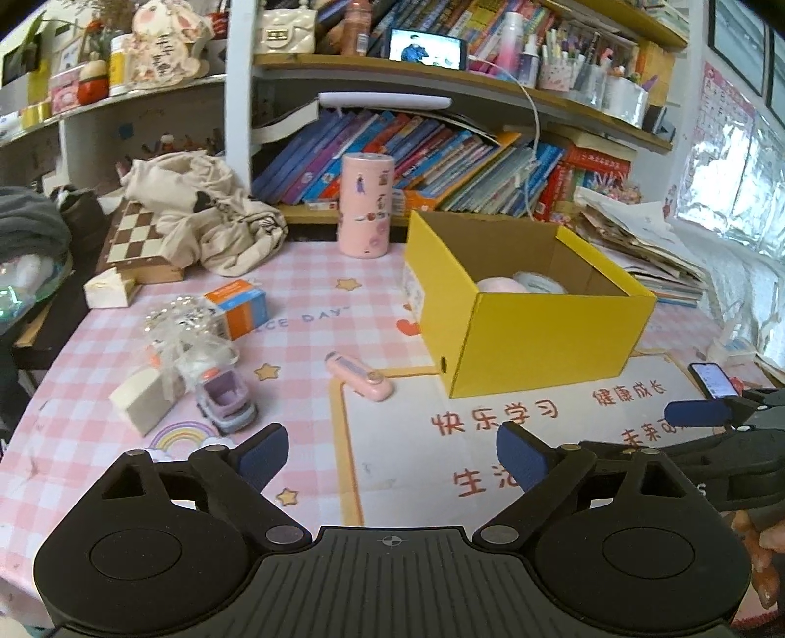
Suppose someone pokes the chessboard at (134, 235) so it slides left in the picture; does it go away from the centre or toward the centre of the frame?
Away from the centre.

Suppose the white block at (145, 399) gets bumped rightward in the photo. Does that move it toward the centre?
Yes.

